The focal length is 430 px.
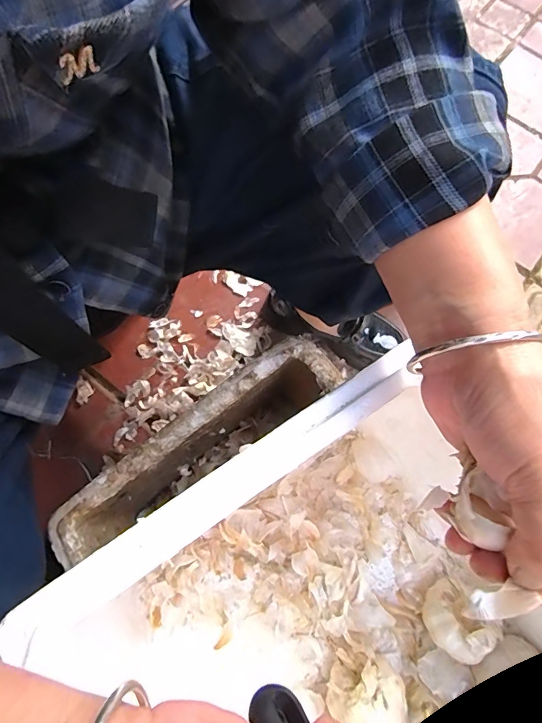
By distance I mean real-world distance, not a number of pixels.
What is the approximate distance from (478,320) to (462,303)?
1.1cm

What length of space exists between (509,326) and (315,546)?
0.814 feet

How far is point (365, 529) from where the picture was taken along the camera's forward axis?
1.209 ft

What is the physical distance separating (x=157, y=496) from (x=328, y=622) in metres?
0.310

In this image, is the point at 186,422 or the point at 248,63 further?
the point at 186,422

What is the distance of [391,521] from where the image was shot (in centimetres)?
37.7

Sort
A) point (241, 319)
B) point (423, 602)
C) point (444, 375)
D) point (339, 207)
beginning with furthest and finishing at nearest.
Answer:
point (241, 319), point (423, 602), point (339, 207), point (444, 375)

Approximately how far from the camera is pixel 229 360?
69.3 cm

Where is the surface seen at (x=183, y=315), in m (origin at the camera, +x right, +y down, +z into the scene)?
(-0.147, -0.077, 0.720)

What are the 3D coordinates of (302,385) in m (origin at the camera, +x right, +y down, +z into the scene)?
(0.044, 0.034, 0.597)

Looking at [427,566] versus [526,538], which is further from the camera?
[427,566]

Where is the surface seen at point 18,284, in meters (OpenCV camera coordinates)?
(-0.131, -0.040, 0.223)

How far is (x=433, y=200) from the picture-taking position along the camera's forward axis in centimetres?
20.1

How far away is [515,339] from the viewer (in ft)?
0.588

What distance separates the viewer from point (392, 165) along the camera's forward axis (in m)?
0.204

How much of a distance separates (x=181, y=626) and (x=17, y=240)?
305 millimetres

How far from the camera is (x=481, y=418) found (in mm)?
181

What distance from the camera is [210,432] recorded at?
0.475 metres

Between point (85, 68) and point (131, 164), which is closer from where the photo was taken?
point (85, 68)

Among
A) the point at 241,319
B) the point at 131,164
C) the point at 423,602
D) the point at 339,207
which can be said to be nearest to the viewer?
the point at 339,207

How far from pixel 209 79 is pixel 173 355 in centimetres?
44.9

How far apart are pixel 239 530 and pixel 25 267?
249mm

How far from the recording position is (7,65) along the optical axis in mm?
131
